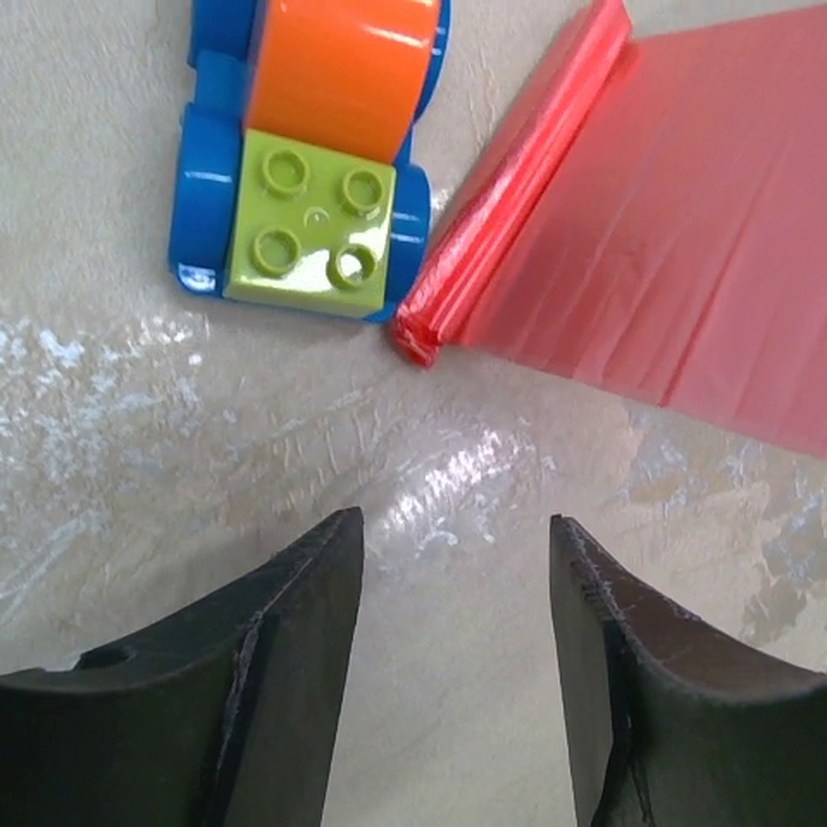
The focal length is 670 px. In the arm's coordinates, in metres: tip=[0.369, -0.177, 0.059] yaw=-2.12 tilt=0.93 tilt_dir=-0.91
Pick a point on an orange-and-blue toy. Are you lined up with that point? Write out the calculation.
Orange-and-blue toy: at (298, 185)
Spot straight below the gripper: (390, 505)
Offset right in the picture ~ -0.034 m
Offset up in the picture ~ 0.072 m
Picture right, in the arm's axes = (cos(yaw), sin(yaw)) = (cos(-2.12), sin(-2.12)) = (-0.522, -0.853)
Picture up, in the arm's axes = (-sin(yaw), cos(yaw)) = (0.853, -0.522)
Move = offset right * picture right + offset up * picture up = -0.034 * (-0.522, -0.853) + 0.072 * (0.853, -0.522) = (0.079, -0.009) m
Target = tip + move = (0.369, -0.177) + (0.079, -0.009) = (0.448, -0.186) m
Length of the move = sqrt(0.079**2 + (-0.009)**2) = 0.080 m
Lined up (within 0.02 m)? 0.080 >= 0.02, so no
